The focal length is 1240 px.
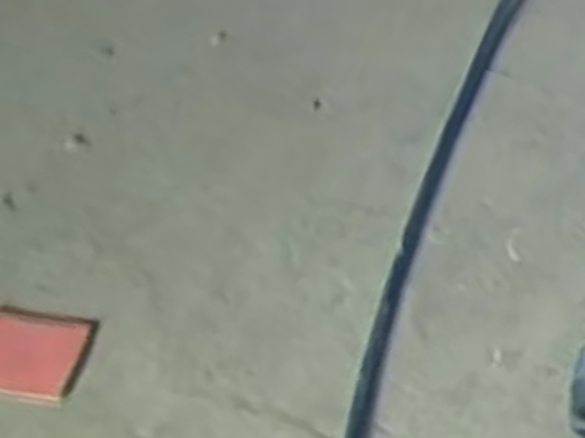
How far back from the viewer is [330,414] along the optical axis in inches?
39.30

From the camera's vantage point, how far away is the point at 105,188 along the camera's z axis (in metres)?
1.163

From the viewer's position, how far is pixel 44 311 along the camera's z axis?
43.37 inches

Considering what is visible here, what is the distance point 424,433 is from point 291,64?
1.419 ft

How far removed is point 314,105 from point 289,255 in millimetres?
183

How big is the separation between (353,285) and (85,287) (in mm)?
232

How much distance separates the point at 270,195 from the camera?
1.143m

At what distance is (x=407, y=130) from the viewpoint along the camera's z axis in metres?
1.179

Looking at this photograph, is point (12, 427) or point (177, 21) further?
point (177, 21)

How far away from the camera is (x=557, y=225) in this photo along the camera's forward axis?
1.079 m

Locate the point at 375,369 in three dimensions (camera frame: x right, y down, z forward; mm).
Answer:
(69, 125, 1025)

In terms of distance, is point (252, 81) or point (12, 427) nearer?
point (12, 427)

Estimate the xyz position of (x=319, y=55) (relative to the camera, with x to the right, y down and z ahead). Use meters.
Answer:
(0.028, -0.164, 1.252)

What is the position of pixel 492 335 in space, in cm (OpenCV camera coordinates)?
(16.6, 9.8, 101.9)

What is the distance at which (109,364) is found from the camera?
1056 millimetres

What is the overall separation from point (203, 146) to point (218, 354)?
0.746 feet

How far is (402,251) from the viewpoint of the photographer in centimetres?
110.0

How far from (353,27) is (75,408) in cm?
48.5

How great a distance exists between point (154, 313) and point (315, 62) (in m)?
0.323

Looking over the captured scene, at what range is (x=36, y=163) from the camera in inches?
46.56
